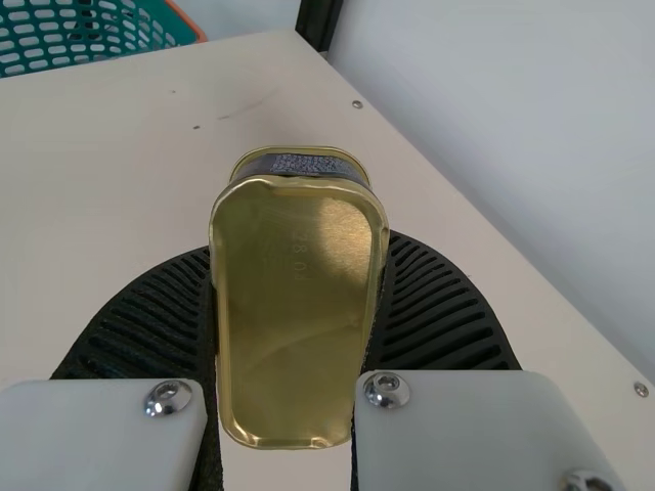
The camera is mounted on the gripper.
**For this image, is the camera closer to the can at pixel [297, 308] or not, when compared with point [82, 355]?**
No.

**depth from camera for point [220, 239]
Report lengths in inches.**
3.8 inches.

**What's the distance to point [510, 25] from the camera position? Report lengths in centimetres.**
40.4 centimetres.

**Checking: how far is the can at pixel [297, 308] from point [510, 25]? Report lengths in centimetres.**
42.9 centimetres.

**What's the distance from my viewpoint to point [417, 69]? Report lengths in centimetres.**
50.0 centimetres.

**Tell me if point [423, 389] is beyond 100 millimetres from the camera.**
No.

